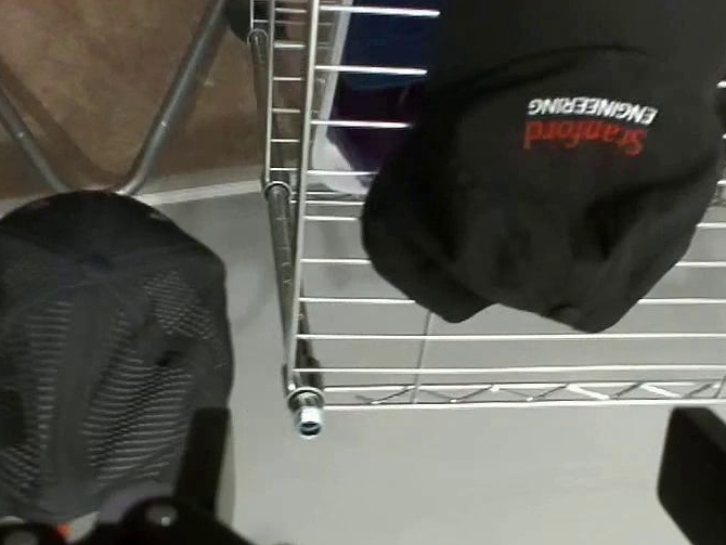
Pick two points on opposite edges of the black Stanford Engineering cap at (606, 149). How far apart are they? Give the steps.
Actual span ≈ 17.6 cm
Opposite edges: (410, 127), (723, 163)
Span in the image = √((723 - 410)² + (163 - 127)²) = 315 px
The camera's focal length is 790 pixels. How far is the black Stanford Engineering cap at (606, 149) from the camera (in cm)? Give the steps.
Distance = focal length · actual span / span in the image = 790 · 17.6 / 315 = 44.1 cm
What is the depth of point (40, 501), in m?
0.37
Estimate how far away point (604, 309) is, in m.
0.45
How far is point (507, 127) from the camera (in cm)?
40.3
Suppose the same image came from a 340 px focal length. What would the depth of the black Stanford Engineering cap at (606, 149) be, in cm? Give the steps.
Distance = focal length · actual span / span in the image = 340 · 17.6 / 315 = 19.0 cm
